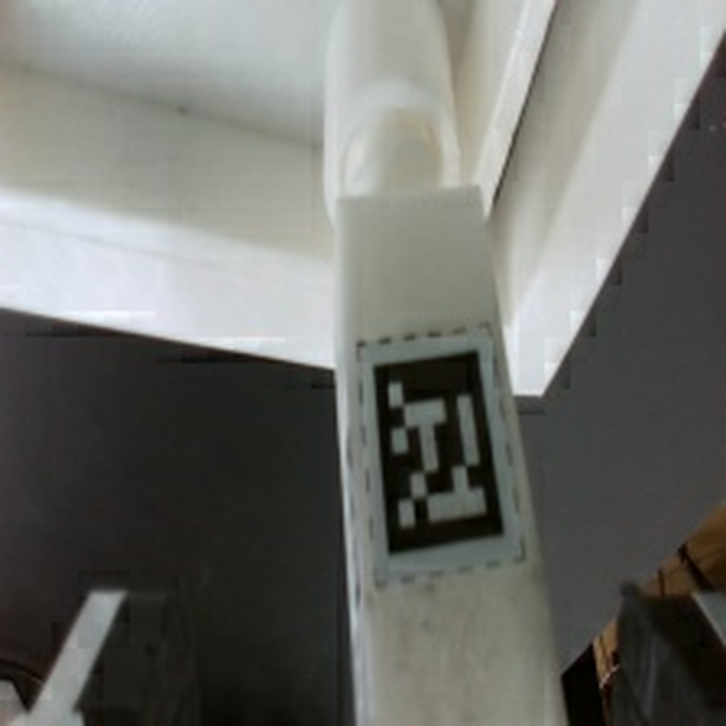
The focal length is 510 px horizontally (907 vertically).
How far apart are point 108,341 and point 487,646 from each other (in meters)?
0.17

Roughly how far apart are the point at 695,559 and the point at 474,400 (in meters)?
2.38

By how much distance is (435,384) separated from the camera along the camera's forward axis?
3.70 inches

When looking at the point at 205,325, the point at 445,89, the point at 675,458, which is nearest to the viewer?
the point at 445,89

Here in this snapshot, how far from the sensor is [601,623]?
1.120ft

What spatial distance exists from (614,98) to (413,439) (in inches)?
2.57

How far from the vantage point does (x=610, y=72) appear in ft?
0.36

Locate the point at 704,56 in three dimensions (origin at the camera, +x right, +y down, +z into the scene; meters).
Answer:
(0.071, -0.036, 0.108)

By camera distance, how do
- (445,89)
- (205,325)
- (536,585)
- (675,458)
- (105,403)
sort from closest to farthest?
(536,585), (445,89), (205,325), (105,403), (675,458)

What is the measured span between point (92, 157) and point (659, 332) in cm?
19.7

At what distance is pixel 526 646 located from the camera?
0.269ft

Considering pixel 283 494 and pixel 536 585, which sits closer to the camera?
pixel 536 585

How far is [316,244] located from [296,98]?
2.4 centimetres

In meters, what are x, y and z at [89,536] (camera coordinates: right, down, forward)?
(-0.144, 0.052, 0.266)

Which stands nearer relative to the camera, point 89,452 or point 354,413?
point 354,413

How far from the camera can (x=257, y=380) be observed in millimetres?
209

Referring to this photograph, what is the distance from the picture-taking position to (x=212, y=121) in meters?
0.14

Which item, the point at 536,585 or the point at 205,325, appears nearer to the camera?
the point at 536,585

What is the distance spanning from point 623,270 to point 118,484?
0.733 ft

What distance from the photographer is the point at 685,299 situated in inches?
7.51

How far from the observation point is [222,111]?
0.469ft

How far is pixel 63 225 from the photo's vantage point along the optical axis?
12.8 centimetres

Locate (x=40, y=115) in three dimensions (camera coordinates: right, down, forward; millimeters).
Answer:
(-84, -35, 131)
